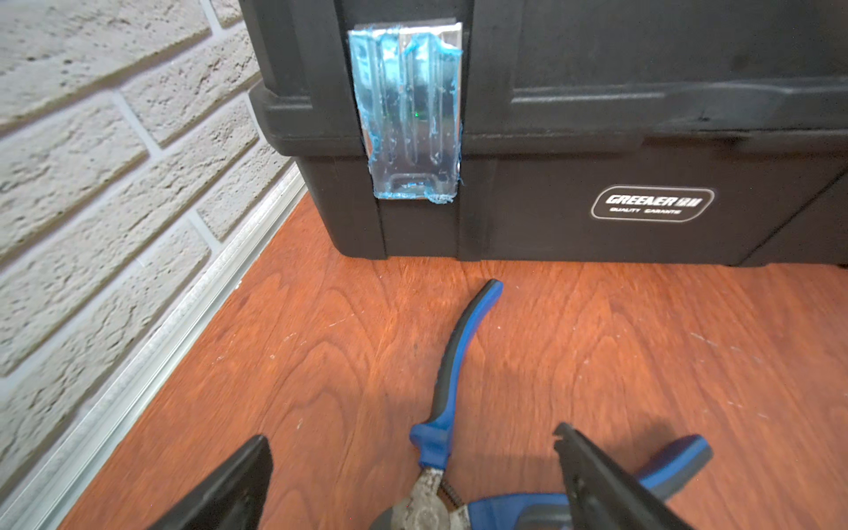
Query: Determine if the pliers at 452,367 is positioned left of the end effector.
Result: nope
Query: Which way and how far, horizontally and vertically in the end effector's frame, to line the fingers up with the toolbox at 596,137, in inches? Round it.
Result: right by 3 in, up by 3 in
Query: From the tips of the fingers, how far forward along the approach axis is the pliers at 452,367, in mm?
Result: ~61 mm
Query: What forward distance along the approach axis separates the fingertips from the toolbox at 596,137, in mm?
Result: ~79 mm
